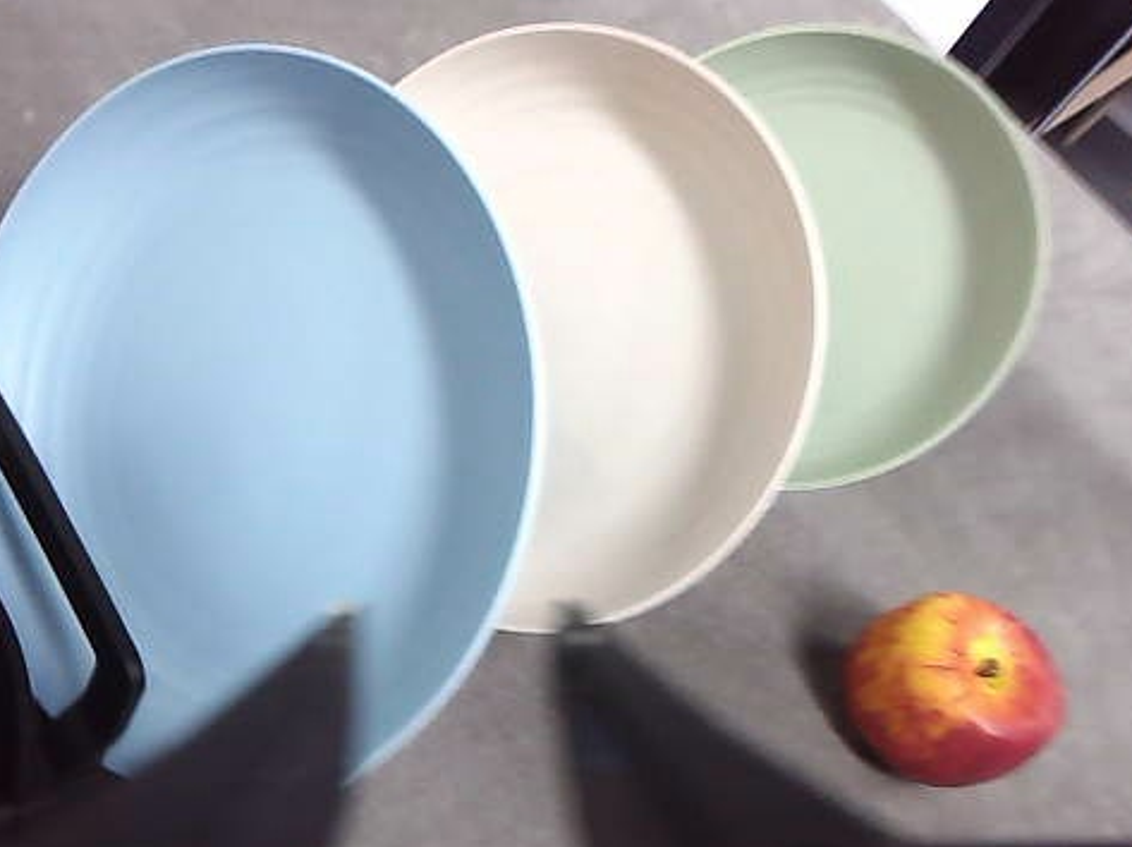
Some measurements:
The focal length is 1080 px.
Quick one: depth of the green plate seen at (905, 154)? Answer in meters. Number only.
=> 0.462
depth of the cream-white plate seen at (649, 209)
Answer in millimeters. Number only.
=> 360
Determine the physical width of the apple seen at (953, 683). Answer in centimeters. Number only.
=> 7.7
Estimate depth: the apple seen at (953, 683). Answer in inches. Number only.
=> 16.1
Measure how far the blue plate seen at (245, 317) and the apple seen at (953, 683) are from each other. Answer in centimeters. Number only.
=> 29.6
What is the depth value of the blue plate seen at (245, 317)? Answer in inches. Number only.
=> 12.2
